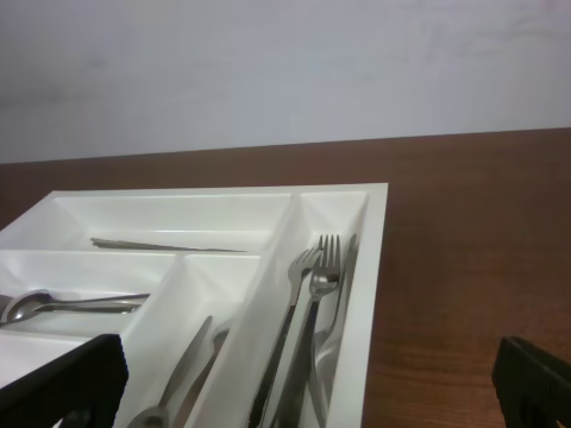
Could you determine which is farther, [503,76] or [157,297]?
[503,76]

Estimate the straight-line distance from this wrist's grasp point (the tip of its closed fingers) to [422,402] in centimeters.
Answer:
19.0

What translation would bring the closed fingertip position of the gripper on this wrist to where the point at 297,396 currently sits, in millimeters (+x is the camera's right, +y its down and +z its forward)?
(4, 91, 169)

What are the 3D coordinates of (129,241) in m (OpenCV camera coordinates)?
(-0.186, 0.033, 0.472)

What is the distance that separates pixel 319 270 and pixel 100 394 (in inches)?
10.86

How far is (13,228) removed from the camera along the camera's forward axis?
1.512 ft

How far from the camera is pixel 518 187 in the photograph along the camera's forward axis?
41.8 centimetres

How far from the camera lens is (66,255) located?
0.414 meters

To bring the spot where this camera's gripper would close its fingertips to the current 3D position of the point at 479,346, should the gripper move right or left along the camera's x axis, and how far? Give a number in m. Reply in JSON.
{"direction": "right", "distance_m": 0.134}

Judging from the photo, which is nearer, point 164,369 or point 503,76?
point 164,369

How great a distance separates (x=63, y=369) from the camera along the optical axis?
2.97 inches

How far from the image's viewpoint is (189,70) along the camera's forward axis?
2.061 feet

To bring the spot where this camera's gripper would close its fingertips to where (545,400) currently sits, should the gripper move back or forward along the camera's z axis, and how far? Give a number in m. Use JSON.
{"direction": "back", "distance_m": 0.022}

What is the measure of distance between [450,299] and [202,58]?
51.0 centimetres

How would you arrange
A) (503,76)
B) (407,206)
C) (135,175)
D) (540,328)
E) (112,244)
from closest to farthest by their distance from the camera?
(540,328), (407,206), (112,244), (503,76), (135,175)

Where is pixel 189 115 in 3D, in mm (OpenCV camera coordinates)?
(-164, -170, 676)

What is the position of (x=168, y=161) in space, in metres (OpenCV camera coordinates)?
(-0.202, -0.092, 0.679)

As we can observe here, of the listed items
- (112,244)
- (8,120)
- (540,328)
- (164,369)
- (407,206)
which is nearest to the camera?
(540,328)

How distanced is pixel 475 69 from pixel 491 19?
6.3cm

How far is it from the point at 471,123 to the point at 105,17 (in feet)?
1.929

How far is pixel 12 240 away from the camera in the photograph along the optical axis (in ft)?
1.467

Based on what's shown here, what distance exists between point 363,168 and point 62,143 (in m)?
0.619

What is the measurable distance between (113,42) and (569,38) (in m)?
0.662

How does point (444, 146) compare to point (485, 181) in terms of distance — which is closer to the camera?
point (485, 181)

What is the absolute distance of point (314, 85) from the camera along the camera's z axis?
58.5cm

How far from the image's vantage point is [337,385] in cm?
21.9

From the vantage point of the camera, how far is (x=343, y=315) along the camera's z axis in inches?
12.26
